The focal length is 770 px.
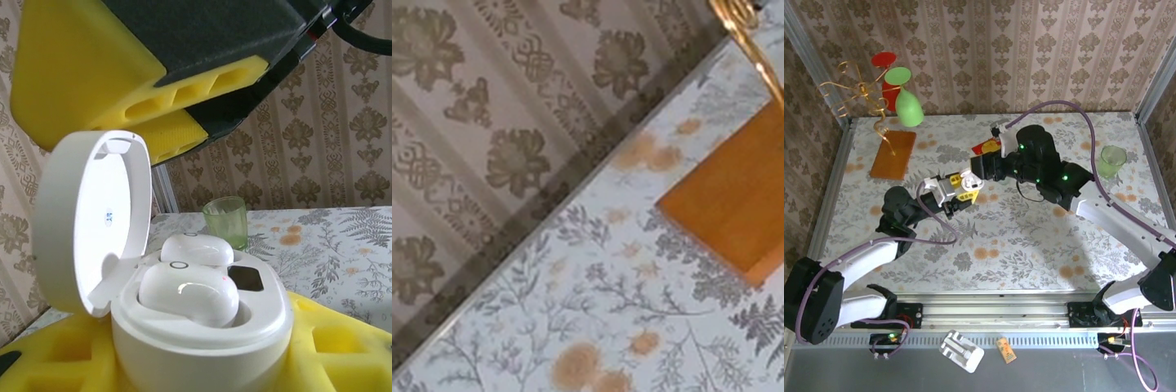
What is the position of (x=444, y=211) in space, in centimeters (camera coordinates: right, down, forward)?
(-12.7, 1.6, 72.5)

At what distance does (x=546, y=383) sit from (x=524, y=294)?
100 millimetres

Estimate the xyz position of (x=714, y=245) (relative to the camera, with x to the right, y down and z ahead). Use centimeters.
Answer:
(9.1, 3.5, 54.6)

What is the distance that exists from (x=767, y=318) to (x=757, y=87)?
9.78 inches

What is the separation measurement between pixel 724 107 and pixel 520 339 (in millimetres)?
264

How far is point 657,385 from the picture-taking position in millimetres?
507

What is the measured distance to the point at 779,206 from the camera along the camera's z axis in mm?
538

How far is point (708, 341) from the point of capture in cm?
50.9

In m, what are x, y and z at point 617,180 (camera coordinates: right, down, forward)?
(0.027, -0.013, 0.679)

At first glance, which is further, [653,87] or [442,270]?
[653,87]

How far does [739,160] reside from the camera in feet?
1.939

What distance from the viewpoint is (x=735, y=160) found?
1.947 feet

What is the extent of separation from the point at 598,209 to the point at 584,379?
0.169 meters

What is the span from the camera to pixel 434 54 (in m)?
0.678

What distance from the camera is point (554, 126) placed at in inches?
29.96

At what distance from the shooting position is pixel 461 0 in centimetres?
67.7

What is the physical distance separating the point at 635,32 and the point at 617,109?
7.7cm

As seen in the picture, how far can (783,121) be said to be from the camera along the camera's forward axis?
1.955ft

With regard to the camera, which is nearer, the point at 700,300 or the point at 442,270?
the point at 700,300

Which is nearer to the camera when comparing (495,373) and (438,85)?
(495,373)

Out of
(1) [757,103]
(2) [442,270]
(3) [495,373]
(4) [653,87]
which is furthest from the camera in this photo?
(4) [653,87]

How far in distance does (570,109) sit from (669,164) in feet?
0.481

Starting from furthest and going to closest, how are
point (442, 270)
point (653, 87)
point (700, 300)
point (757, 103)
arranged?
point (653, 87)
point (442, 270)
point (757, 103)
point (700, 300)
